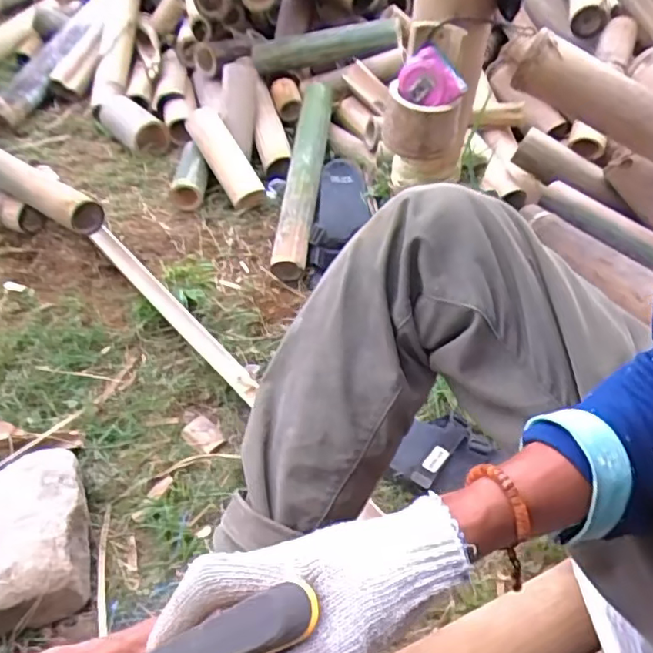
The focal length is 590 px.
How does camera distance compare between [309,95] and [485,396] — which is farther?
[309,95]

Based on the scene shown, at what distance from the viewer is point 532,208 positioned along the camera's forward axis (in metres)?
0.948

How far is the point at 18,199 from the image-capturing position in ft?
3.195

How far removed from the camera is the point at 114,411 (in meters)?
0.838

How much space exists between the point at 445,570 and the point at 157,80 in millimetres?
1258

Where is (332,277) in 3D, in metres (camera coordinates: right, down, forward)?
(0.005, -0.041, 0.493)

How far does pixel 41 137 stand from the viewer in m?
1.256

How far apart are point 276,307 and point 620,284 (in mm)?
506

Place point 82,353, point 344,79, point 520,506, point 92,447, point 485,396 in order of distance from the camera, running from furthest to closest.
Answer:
point 344,79, point 82,353, point 92,447, point 485,396, point 520,506

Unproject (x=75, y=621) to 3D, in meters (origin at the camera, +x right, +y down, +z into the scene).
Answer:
(-0.279, 0.327, 0.657)

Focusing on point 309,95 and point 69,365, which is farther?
point 309,95

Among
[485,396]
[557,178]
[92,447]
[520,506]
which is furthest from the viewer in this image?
[557,178]

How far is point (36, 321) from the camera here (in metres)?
0.894

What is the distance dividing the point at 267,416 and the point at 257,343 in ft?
1.235

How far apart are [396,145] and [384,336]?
0.344 meters

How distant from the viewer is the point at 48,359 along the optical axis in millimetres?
863

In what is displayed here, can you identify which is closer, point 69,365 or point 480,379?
point 480,379

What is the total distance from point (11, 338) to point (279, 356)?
21.26 inches

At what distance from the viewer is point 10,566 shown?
63.0 centimetres

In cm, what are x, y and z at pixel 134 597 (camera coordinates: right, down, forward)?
(-22.3, 31.5, 68.6)

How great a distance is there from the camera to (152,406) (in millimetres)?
851

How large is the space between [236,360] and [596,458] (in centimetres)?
59.3

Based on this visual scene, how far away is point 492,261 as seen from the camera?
1.447 ft
